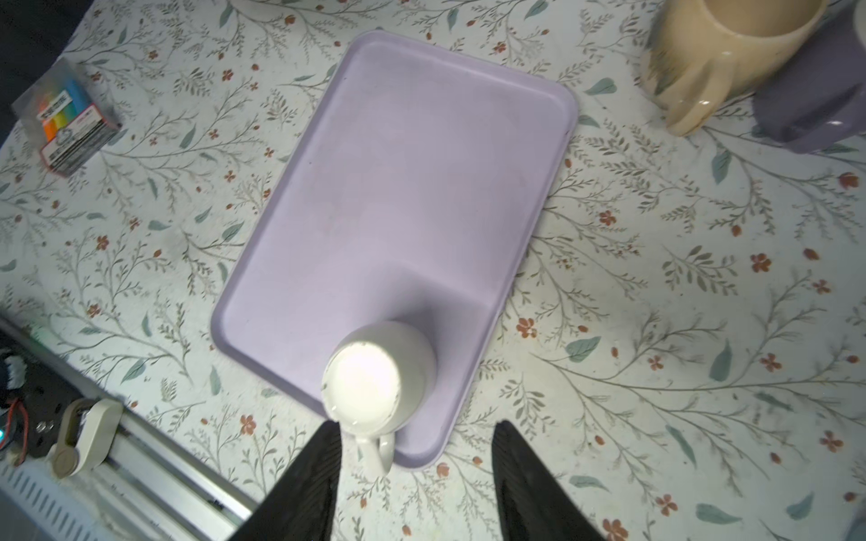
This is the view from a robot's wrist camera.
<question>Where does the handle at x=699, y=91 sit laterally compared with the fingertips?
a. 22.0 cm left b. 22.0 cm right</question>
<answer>b.</answer>
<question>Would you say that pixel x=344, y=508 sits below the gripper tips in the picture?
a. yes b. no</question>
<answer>a.</answer>
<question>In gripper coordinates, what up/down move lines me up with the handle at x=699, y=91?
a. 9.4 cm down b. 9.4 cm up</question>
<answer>b.</answer>
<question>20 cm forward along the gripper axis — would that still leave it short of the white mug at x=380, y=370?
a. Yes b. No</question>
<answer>b.</answer>
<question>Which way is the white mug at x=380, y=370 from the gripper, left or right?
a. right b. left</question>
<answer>b.</answer>
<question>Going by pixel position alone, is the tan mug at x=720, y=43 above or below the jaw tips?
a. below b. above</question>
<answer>b.</answer>
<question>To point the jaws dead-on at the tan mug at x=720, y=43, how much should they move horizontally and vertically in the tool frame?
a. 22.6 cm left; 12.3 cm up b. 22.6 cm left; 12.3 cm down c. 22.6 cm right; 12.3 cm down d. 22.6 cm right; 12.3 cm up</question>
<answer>d.</answer>
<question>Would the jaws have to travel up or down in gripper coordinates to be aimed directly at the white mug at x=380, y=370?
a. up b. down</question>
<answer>b.</answer>
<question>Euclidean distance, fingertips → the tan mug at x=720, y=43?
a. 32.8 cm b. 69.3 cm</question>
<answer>a.</answer>
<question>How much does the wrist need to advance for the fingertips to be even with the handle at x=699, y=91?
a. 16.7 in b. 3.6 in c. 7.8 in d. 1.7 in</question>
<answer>c.</answer>
